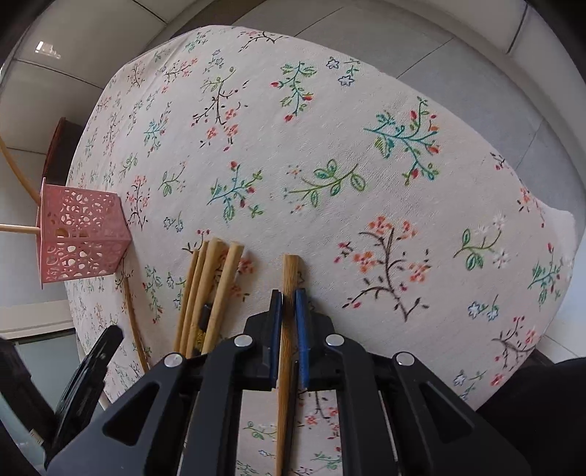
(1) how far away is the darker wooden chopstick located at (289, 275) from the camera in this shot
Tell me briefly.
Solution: I'd say 0.122 metres.
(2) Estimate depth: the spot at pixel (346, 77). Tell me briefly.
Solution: Maybe 0.113 metres.
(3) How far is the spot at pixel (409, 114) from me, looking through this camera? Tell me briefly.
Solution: Maybe 0.101 metres.
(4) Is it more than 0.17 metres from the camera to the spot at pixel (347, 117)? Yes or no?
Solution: no
